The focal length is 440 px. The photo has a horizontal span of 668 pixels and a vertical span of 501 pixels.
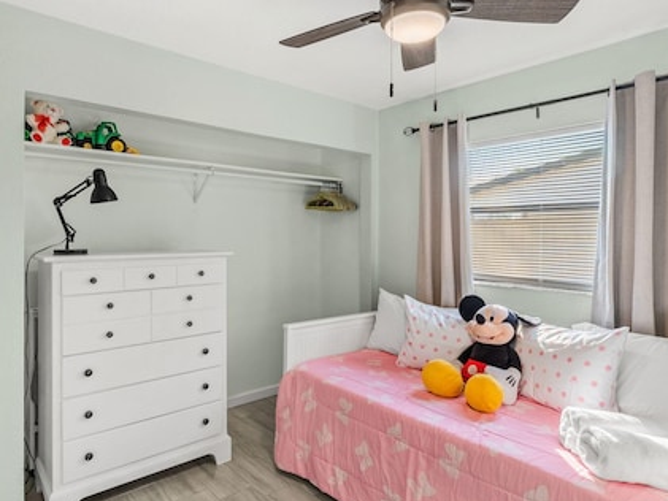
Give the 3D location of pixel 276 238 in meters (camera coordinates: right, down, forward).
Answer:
(-0.49, -0.10, 3.69)

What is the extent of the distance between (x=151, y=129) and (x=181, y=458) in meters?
2.05

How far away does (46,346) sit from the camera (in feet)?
6.92

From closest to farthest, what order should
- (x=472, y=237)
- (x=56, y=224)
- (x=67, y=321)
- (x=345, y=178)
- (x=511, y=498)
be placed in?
1. (x=511, y=498)
2. (x=67, y=321)
3. (x=56, y=224)
4. (x=472, y=237)
5. (x=345, y=178)

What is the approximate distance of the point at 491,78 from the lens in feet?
9.76

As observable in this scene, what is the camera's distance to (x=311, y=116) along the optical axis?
10.5 ft

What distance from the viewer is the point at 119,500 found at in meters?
2.27

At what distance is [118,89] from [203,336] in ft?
4.77

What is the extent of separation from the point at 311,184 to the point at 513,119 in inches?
64.0

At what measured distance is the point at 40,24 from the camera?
1.99 m

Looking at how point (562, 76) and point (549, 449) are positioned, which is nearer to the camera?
point (549, 449)

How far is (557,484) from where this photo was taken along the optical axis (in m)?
1.61

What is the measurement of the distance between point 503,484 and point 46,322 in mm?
2148

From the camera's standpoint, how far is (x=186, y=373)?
8.21ft

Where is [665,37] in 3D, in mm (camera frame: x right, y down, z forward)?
(1660, -1079, 2312)

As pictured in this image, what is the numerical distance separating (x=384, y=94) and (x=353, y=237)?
120 centimetres

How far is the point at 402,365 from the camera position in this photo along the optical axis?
2.77 metres

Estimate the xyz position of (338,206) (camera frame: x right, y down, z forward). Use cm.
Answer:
(3, -36, 355)

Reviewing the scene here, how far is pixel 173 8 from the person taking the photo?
200 centimetres

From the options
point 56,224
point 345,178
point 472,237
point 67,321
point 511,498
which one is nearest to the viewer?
point 511,498

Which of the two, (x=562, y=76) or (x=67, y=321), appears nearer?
(x=67, y=321)

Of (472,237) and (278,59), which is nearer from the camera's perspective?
(278,59)

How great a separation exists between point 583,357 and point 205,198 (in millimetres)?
2514
